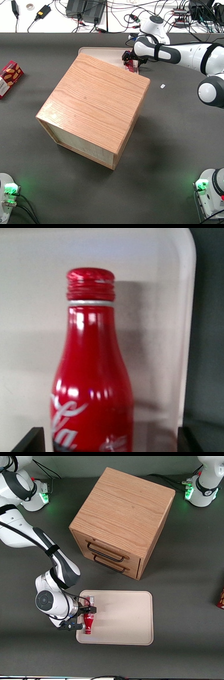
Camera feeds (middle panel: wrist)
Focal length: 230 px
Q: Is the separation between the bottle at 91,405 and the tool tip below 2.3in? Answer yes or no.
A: Yes
